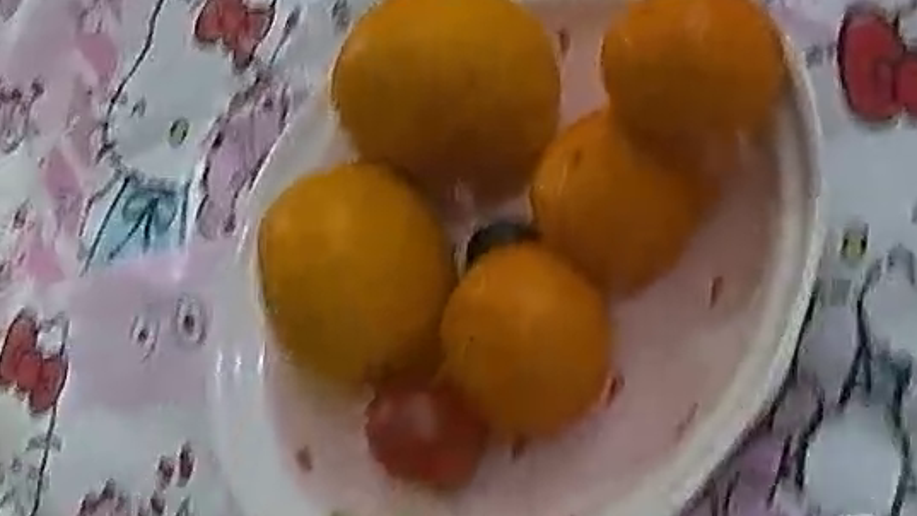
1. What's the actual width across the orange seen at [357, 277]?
2.1 inches
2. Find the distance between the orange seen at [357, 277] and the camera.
10.7 inches
